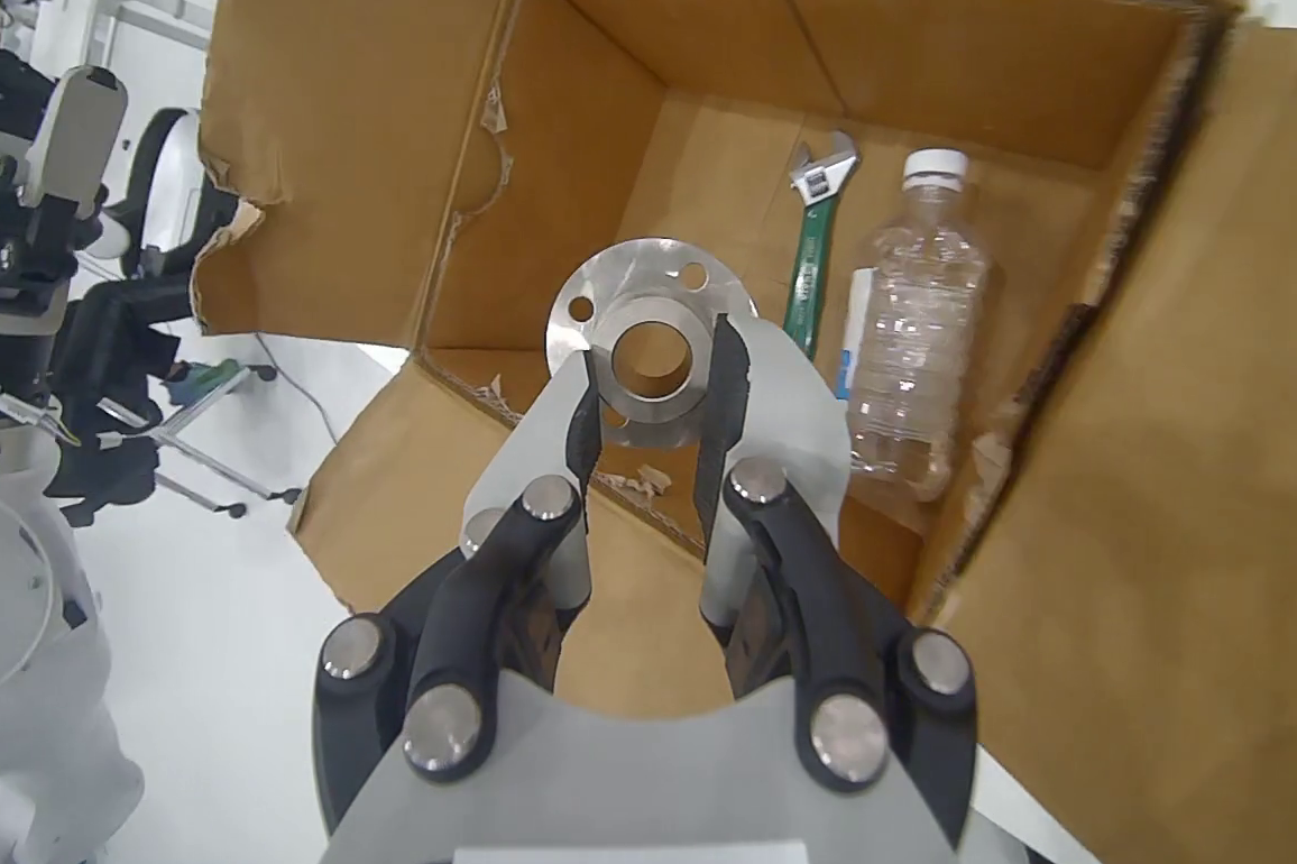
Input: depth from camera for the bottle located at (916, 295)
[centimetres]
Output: 27.4
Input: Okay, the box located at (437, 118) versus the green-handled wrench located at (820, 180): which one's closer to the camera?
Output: box
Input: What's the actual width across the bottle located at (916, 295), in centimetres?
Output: 6.3
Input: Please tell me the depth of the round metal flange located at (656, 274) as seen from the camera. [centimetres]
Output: 13.3
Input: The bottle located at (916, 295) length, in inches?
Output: 6.9
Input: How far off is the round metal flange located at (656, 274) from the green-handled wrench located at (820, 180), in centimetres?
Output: 25.7
